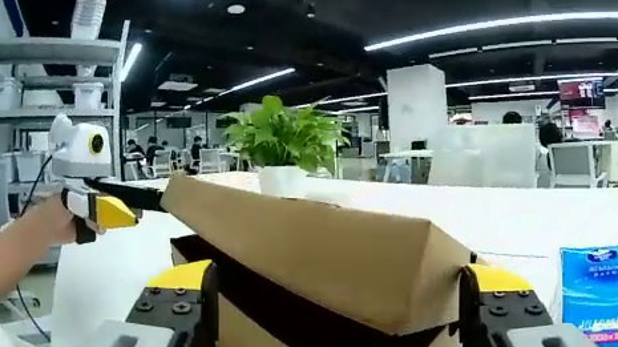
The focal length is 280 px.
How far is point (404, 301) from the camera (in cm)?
7.4
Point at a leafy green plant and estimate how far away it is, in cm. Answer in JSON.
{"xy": [273, 136], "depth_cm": 76.8}
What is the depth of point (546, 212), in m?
0.525
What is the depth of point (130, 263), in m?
0.357
